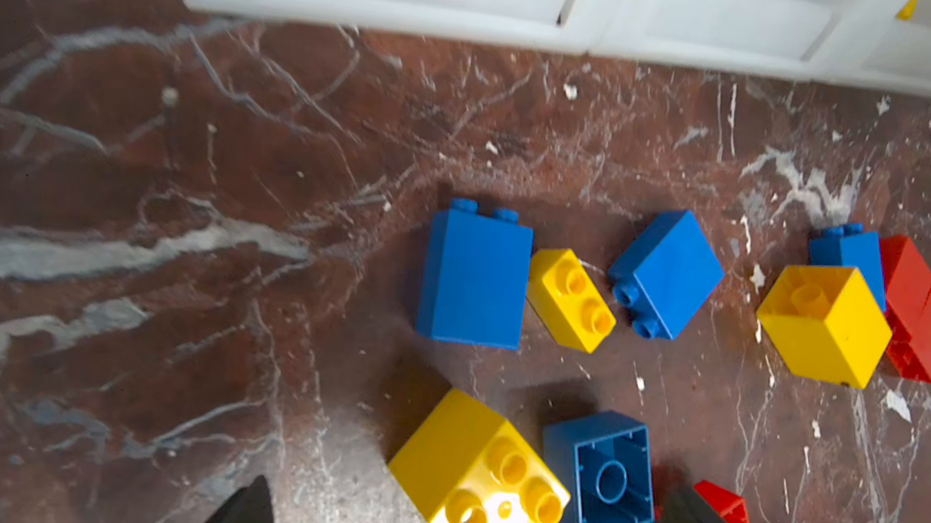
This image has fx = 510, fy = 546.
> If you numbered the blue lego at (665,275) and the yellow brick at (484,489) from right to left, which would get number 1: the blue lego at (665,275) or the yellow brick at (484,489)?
the blue lego
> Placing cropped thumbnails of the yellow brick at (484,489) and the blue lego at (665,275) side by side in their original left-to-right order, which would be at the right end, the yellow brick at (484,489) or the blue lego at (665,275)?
the blue lego
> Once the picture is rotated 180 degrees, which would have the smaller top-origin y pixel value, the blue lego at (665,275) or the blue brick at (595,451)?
the blue brick
